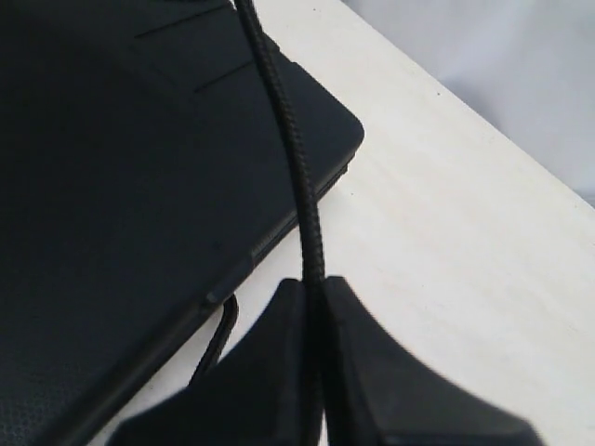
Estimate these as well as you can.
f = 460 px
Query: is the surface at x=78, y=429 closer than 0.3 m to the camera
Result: yes
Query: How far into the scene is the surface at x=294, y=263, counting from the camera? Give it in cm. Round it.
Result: 27 cm
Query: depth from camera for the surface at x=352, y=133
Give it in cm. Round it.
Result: 26 cm
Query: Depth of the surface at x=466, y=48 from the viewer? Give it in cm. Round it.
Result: 43 cm
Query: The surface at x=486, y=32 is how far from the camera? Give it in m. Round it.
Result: 0.42 m
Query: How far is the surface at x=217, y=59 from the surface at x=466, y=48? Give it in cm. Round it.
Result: 29 cm
